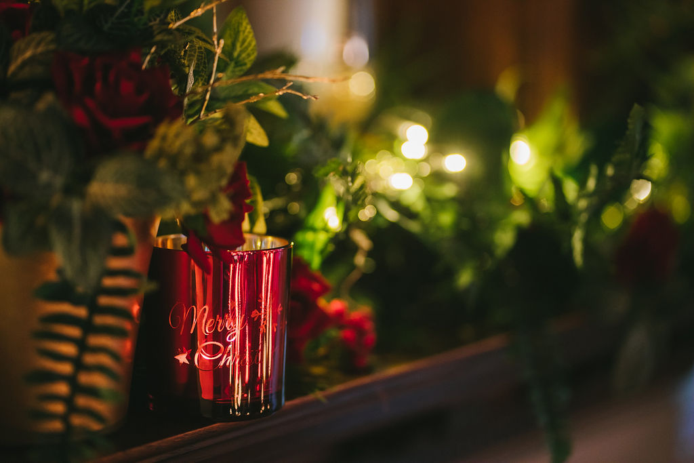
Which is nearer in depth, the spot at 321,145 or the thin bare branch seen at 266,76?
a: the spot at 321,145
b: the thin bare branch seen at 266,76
b: the thin bare branch seen at 266,76
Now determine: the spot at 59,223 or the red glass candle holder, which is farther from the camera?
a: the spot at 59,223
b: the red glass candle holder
b: the red glass candle holder
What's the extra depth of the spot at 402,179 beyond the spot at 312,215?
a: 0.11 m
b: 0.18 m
a: 0.11 m
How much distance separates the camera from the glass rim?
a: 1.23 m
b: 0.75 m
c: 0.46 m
c: 0.46 m
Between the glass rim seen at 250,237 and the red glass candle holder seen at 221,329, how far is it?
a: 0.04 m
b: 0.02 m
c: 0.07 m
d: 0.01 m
c: 0.07 m
